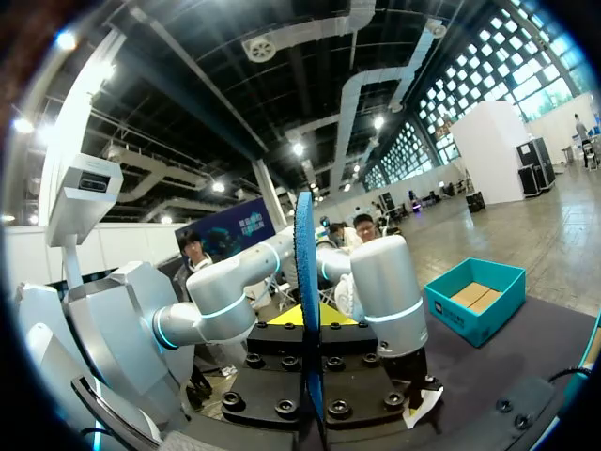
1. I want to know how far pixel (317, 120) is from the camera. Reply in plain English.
From the lens, pixel (317, 120) is about 551cm away.
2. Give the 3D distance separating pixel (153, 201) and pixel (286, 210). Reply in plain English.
The distance of pixel (153, 201) from pixel (286, 210) is about 480cm.
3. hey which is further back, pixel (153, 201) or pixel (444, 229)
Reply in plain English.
Of the two, pixel (153, 201) and pixel (444, 229), the farther is pixel (153, 201).
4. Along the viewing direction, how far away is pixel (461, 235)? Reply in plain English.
Pixel (461, 235) sits 328cm from the camera.
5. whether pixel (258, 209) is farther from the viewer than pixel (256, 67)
No
